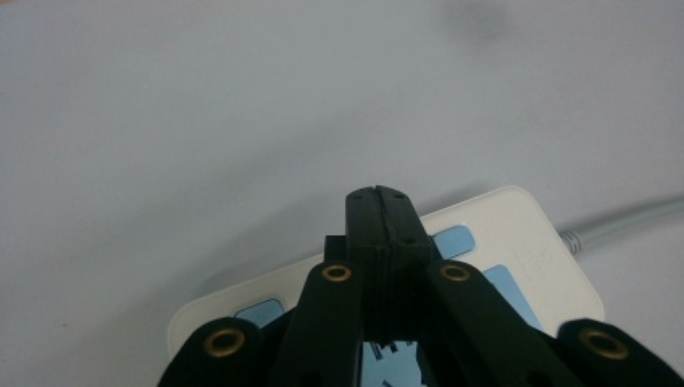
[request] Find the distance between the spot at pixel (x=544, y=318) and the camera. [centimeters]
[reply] It's 14.2 cm away.
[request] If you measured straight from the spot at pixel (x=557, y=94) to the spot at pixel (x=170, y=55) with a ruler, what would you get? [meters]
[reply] About 0.253 m, straight-line.
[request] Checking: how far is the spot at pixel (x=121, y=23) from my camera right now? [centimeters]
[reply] Somewhere near 21.7 cm.
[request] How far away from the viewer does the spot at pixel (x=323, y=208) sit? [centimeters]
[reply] It's 18.4 cm away.
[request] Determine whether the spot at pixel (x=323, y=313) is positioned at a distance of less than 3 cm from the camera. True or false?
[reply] False.
